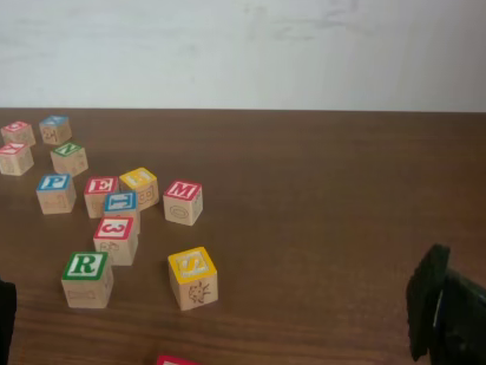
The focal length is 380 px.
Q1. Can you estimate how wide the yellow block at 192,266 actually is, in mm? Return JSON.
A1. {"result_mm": 29}

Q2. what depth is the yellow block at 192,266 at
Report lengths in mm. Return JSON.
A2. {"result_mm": 292}

